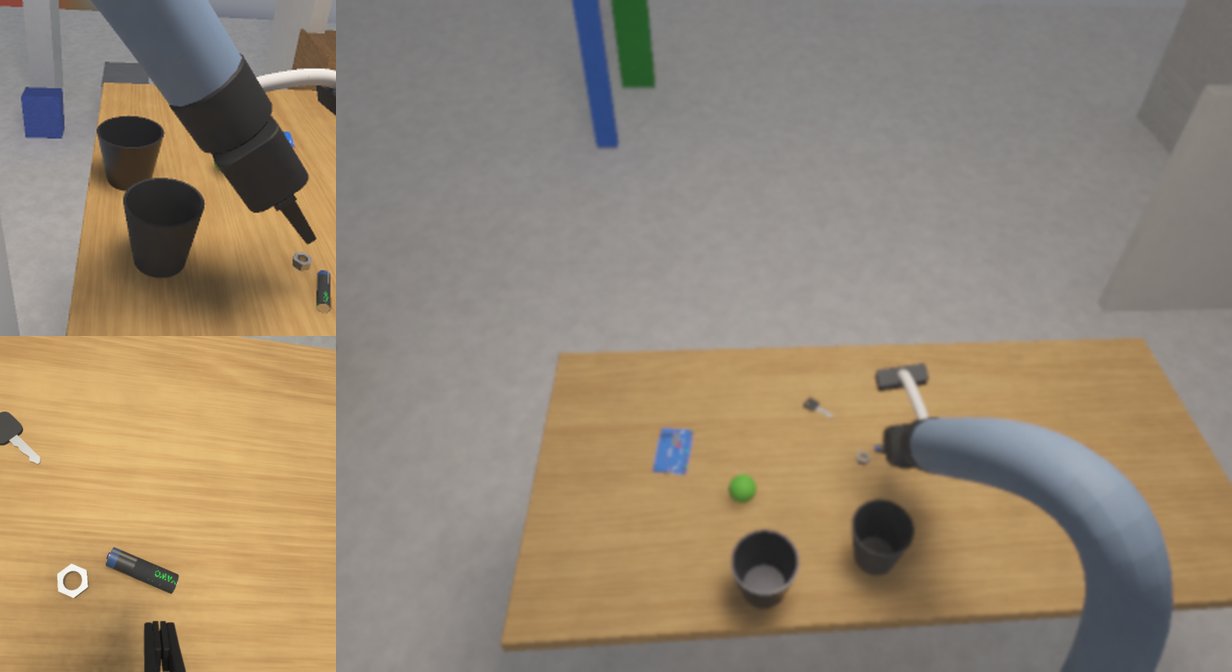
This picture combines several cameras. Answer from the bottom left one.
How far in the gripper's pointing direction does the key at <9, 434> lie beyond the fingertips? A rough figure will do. Approx. 5 in.
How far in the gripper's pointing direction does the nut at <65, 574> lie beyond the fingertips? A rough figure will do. Approx. 3 in.
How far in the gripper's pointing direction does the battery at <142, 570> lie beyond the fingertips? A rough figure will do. Approx. 3 in.
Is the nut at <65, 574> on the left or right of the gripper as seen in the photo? Left.
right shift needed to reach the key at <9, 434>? No.
